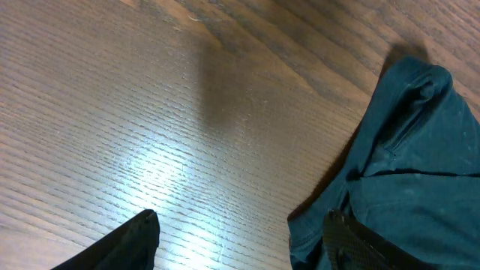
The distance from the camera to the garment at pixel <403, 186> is 21 cm.
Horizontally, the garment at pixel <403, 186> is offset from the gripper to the right.
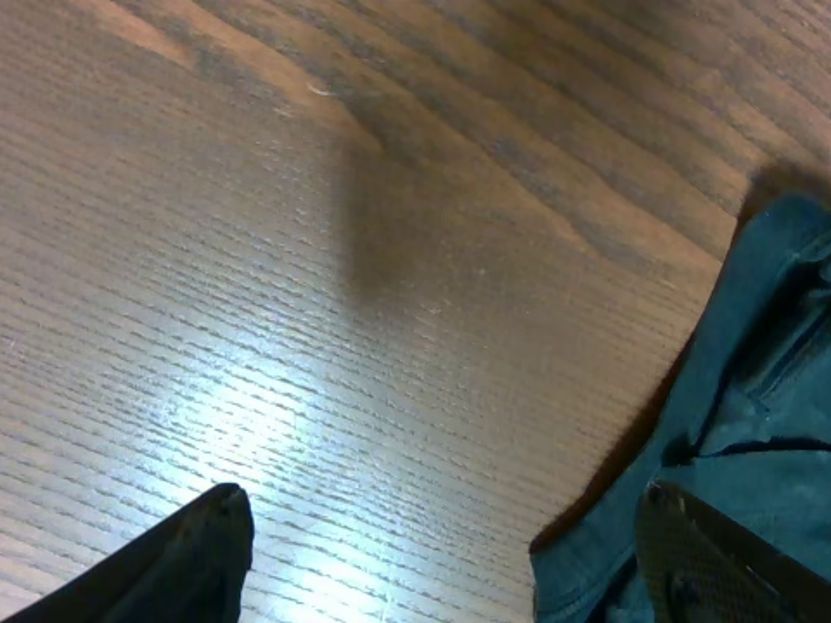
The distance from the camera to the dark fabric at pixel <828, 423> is 21 cm.
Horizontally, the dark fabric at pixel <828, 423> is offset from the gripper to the right.
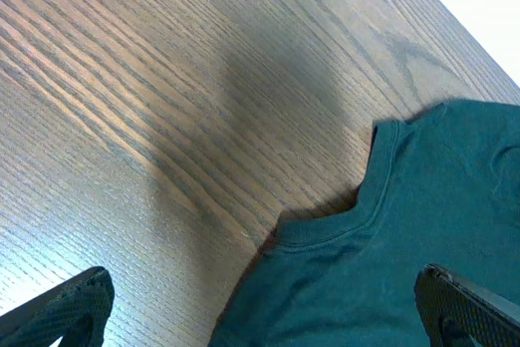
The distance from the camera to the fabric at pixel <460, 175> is 34 cm.
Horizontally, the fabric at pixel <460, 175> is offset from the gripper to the right.
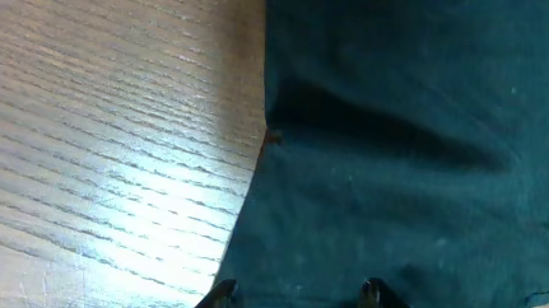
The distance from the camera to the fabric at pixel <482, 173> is 18 cm.
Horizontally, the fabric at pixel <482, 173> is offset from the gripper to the right.
